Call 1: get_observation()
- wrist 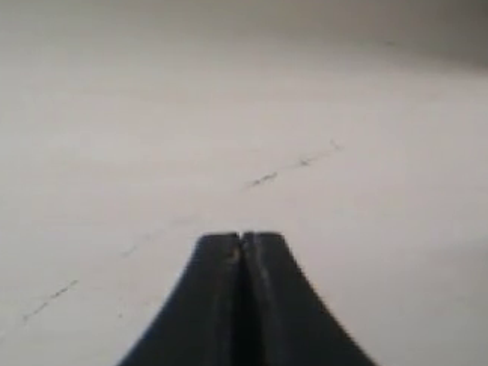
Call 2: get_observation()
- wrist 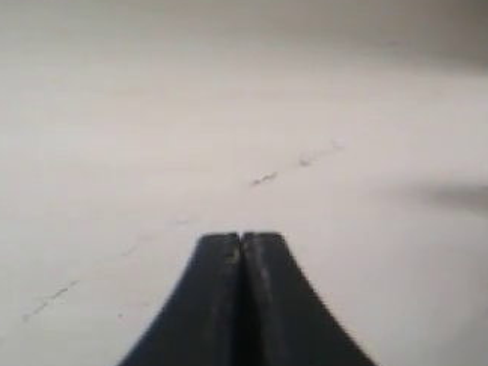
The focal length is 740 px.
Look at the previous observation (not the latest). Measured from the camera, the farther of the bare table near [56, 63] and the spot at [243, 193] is the bare table near [56, 63].
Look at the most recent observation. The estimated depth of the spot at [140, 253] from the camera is 13.2 inches.
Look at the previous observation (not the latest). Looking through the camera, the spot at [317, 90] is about 16.9 inches away.
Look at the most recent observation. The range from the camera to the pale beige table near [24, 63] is 18.3 inches.
